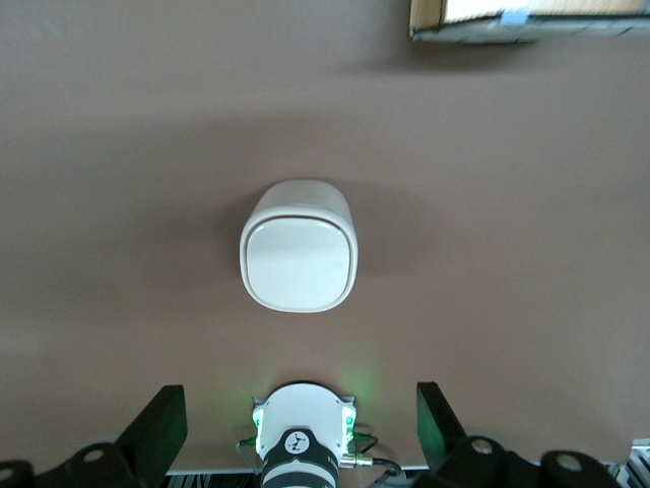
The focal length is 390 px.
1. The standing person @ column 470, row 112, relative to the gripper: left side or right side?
no standing person in this image
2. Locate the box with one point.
column 528, row 18
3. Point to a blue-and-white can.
can't see any blue-and-white can
